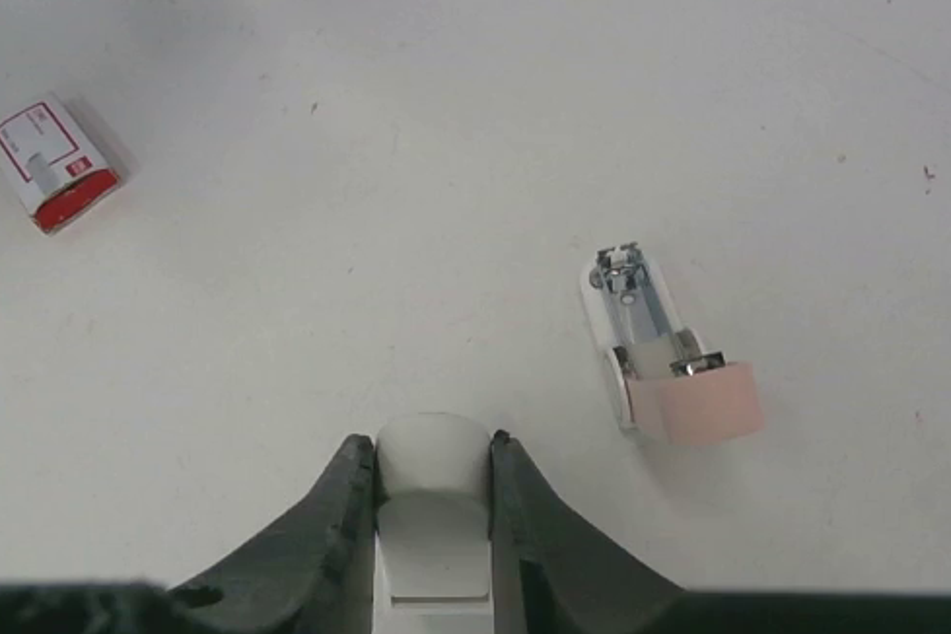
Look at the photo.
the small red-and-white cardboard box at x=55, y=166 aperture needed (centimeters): 3.7
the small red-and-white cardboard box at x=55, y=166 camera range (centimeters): 31.8
